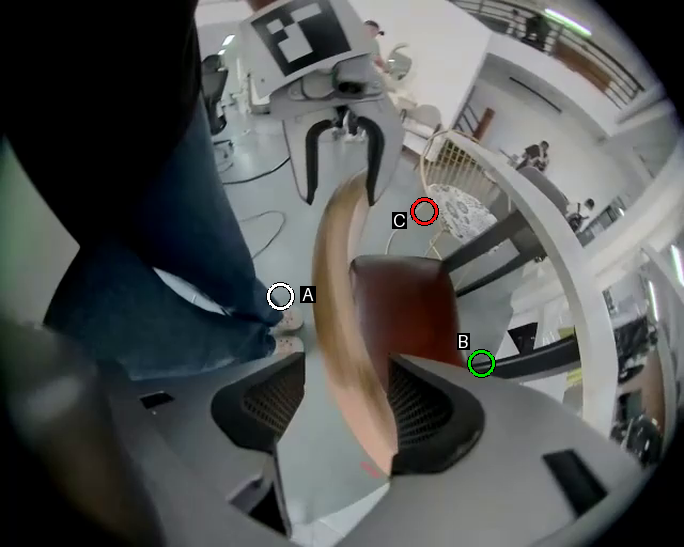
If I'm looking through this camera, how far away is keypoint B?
around 0.609 m

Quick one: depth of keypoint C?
around 1.275 m

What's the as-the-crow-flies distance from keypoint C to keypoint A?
around 1.328 m

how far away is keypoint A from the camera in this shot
around 0.798 m

